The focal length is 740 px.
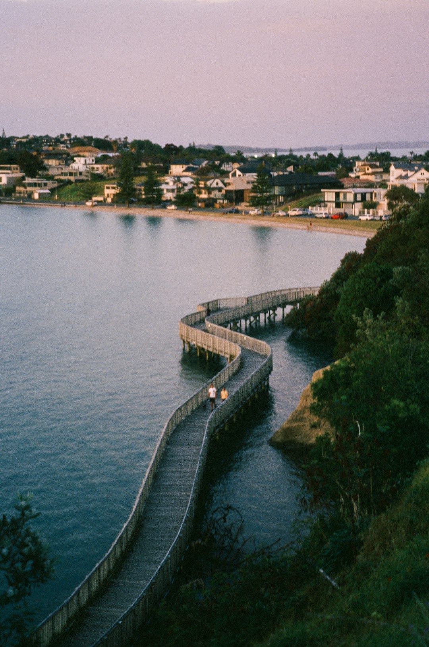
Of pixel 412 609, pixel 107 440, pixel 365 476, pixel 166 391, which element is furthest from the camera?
pixel 166 391

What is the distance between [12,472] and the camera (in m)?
33.0

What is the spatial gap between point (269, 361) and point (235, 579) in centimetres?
2263

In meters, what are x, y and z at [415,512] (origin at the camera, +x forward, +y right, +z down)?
(20.91, 5.67, 5.34)

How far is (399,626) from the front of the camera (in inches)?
592

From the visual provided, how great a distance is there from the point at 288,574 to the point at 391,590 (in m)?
4.48

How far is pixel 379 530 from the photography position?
68.4ft

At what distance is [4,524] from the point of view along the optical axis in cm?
1744

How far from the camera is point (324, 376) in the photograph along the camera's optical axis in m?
32.8

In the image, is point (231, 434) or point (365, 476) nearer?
point (365, 476)

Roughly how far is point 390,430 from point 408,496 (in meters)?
4.99

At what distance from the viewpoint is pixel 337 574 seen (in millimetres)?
20391

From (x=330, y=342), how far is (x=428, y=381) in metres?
25.3

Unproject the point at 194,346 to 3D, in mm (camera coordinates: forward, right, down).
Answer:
(54031, -1435, 1710)

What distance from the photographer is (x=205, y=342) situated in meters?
50.6

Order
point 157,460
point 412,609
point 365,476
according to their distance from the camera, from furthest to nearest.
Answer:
point 157,460, point 365,476, point 412,609

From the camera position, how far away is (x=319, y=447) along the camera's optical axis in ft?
99.2

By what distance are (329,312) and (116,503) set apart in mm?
30272

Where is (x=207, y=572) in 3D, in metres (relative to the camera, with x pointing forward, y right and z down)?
(24.78, -0.23, 8.32)

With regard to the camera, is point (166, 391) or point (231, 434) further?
point (166, 391)

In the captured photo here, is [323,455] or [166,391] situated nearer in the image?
[323,455]

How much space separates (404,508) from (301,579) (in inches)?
144

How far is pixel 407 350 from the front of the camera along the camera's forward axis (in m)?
31.9
